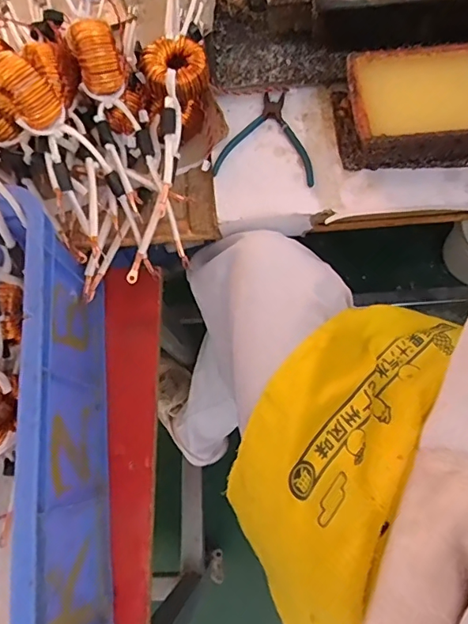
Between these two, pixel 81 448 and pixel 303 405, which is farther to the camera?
pixel 81 448

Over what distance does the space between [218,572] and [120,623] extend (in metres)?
0.587

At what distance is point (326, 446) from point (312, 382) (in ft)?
0.187

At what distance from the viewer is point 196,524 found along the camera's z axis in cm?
100.2

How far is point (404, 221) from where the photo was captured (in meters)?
0.581

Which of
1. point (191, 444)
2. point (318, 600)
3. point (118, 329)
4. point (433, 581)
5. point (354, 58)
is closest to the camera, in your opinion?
point (433, 581)

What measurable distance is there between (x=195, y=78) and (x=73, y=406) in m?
0.400

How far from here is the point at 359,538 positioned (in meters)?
0.413

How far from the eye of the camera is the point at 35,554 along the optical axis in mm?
408

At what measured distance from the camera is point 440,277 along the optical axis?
4.247 ft

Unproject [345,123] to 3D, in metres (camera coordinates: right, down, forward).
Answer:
(0.145, -0.245, 0.592)

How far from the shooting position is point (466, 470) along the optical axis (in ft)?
0.939

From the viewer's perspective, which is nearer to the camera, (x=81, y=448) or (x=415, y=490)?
(x=415, y=490)

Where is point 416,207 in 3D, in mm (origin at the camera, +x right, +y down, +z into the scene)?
(220, -126, 556)

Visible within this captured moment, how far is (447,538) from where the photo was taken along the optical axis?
10.90 inches

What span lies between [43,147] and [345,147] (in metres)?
0.362

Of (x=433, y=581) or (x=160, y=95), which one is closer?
(x=433, y=581)

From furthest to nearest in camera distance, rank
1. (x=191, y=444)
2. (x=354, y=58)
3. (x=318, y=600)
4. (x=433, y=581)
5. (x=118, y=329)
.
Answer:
(x=191, y=444), (x=118, y=329), (x=354, y=58), (x=318, y=600), (x=433, y=581)

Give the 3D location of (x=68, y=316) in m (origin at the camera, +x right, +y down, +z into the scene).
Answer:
(-0.189, 0.002, 0.569)

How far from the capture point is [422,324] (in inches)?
21.88

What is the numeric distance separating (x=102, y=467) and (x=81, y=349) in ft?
0.446

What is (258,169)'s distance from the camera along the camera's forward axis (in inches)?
23.58

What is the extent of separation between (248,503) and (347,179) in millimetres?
383
